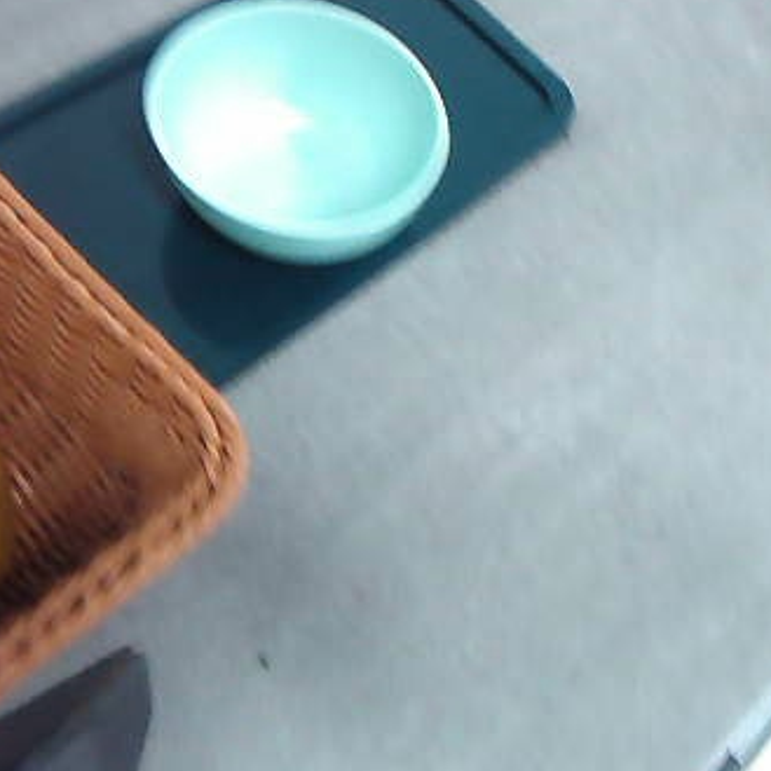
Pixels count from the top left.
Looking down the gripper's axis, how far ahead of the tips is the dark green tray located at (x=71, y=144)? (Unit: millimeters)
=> 383 millimeters ahead.
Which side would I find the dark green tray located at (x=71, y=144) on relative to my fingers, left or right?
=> Left for the dark green tray located at (x=71, y=144).
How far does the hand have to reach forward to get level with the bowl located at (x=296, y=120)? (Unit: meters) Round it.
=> 0.41 meters or so.
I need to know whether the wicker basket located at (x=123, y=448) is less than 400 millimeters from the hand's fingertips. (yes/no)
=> yes
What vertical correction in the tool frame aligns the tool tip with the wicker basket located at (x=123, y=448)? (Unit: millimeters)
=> Move the gripper 81 millimeters down.
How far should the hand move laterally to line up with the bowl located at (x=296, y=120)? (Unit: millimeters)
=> Maybe 105 millimeters left.
